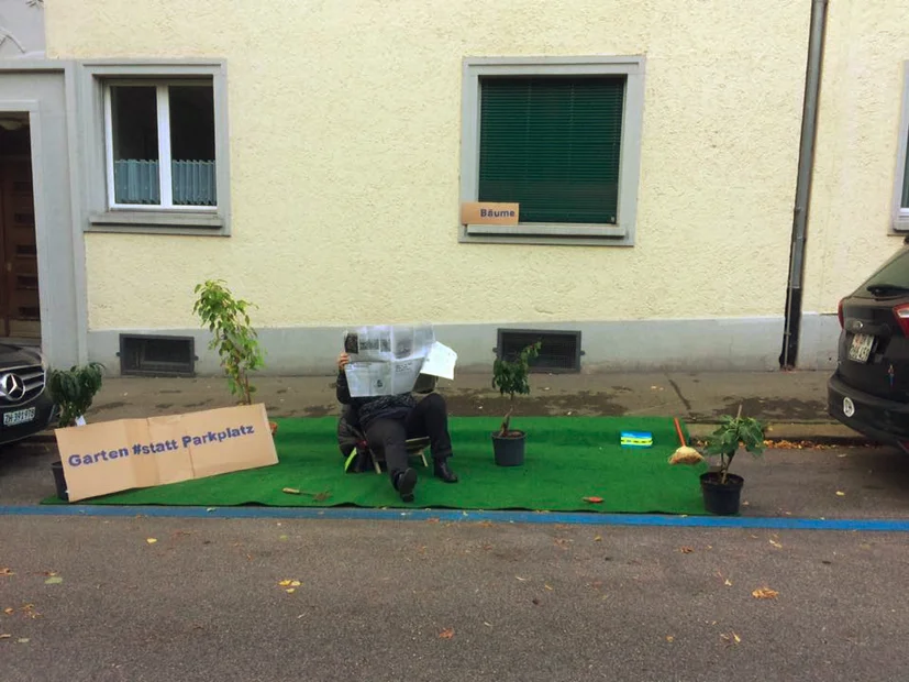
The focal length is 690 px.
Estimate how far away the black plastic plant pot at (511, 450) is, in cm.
539.5
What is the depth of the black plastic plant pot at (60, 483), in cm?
494.1
